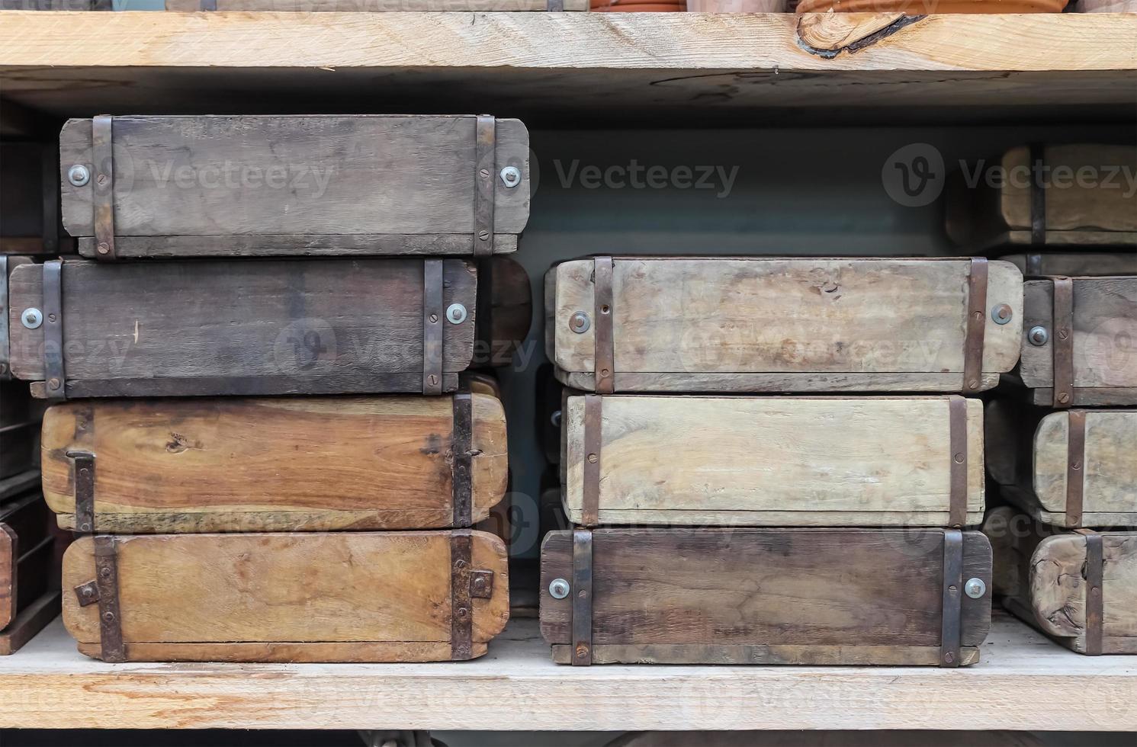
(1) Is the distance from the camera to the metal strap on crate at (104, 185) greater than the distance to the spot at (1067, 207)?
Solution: No
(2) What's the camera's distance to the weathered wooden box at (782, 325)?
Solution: 71.3 centimetres
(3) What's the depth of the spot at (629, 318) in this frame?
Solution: 71.1 centimetres
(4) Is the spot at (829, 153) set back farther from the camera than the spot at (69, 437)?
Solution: Yes
